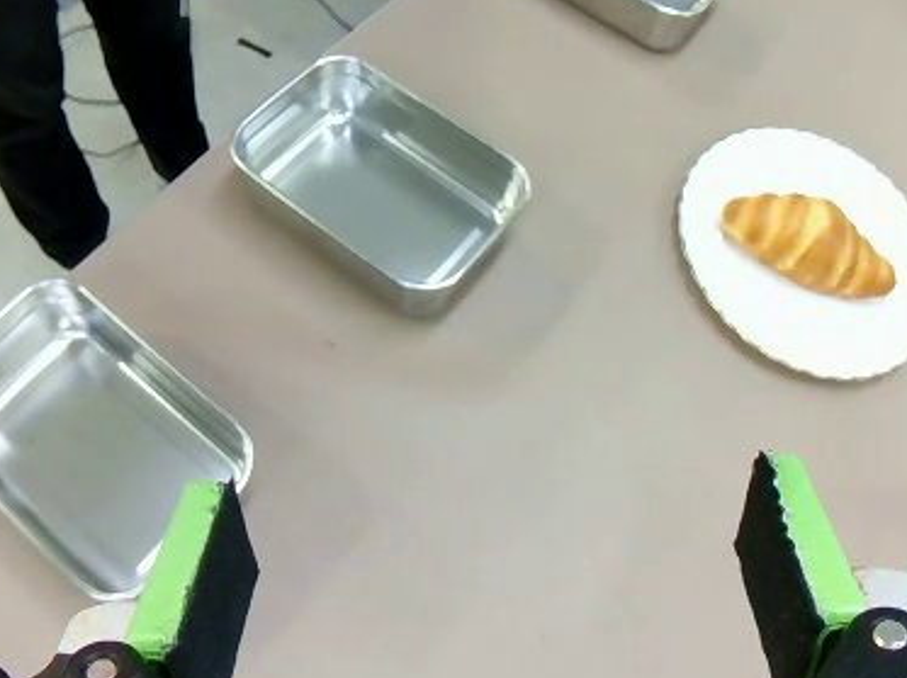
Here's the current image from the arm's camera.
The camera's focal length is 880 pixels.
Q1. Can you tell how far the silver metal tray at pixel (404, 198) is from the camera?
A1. approx. 630 mm

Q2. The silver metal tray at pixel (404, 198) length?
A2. approx. 187 mm

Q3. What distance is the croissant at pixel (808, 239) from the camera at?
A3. approx. 604 mm

